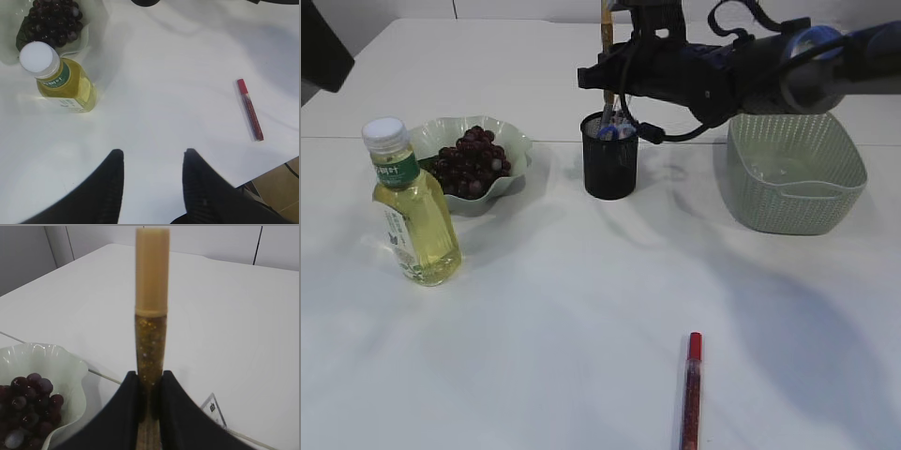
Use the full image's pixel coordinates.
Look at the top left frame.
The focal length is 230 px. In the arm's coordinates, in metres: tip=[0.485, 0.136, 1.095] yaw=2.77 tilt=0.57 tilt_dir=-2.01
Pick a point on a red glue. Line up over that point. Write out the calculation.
Red glue: pixel (250, 116)
Spot straight below the gripper: (142, 155)
Offset right in the picture: about 0.217 m
Offset up in the picture: about 0.079 m
Picture right, in the arm's axes = (cos(yaw), sin(yaw)) = (cos(2.77), sin(2.77)) = (-0.932, 0.363)
Picture up, in the arm's axes = (-sin(yaw), cos(yaw)) = (-0.363, -0.932)
Move = offset right * picture right + offset up * picture up = 0.217 * (-0.932, 0.363) + 0.079 * (-0.363, -0.932) = (-0.231, 0.005) m
Target = tip + move = (0.485, 0.136) + (-0.231, 0.005) = (0.254, 0.141) m
Length of the move = sqrt((-0.231)^2 + 0.005^2) = 0.231 m
Lined up before moving (within 0.02 m)? 0.231 >= 0.02, so no
